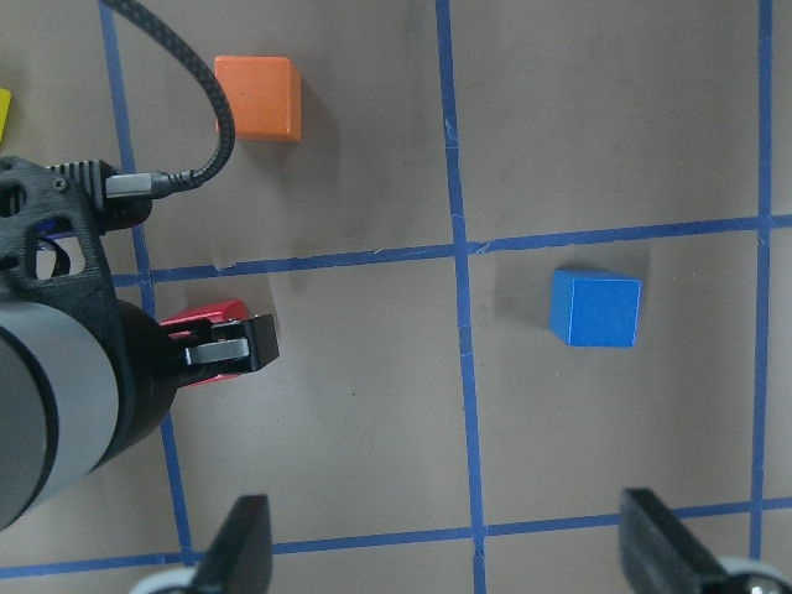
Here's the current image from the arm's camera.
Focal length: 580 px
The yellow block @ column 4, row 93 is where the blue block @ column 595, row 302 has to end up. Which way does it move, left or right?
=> left
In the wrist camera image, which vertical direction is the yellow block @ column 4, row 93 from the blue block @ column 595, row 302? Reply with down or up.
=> up
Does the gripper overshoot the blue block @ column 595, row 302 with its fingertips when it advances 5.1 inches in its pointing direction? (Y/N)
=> N
